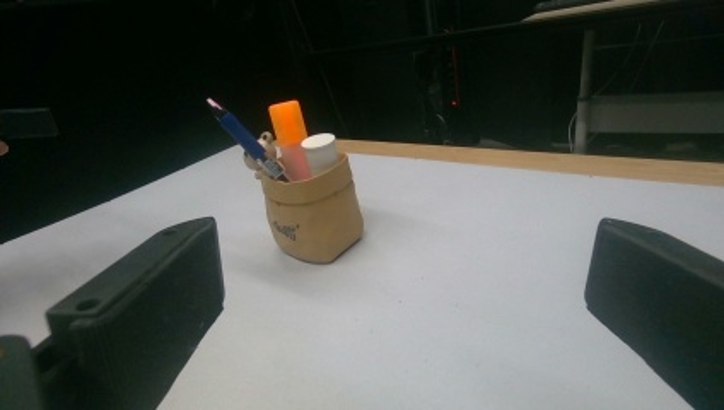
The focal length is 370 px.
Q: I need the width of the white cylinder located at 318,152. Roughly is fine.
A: about 2 centimeters
